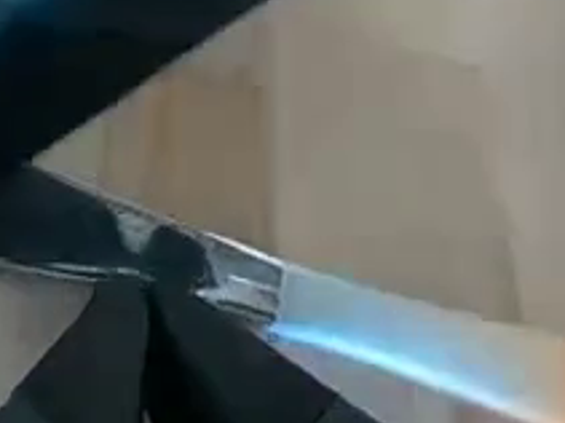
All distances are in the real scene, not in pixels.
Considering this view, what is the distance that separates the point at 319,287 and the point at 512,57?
0.192 ft

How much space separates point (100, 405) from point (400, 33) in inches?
3.59

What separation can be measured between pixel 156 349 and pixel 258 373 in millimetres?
14

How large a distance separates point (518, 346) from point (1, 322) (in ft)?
0.251

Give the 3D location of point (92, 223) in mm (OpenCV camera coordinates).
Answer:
(-23, 2, 105)

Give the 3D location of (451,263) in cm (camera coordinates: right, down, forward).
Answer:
(2.3, 0.7, 13.6)

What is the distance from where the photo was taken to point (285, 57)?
0.131 meters

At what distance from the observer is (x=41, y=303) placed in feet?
0.328

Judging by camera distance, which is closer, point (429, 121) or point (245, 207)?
point (245, 207)

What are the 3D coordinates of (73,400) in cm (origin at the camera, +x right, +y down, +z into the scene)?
(-1.7, 1.6, 7.1)

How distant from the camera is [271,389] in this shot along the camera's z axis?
0.077 meters

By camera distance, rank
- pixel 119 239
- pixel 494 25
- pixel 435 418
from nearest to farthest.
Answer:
pixel 119 239 < pixel 435 418 < pixel 494 25

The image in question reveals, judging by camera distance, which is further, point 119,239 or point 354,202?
point 354,202

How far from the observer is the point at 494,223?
0.142 m

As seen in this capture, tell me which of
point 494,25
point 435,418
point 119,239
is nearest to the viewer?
point 119,239

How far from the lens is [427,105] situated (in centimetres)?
14.2

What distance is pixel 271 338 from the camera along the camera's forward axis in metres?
0.117

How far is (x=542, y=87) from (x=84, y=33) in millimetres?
111

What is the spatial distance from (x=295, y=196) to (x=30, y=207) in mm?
40

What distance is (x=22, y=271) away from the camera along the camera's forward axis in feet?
0.325

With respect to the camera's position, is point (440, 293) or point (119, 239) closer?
point (119, 239)

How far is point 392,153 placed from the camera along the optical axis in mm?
136

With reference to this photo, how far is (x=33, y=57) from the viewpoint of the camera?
0.060 meters
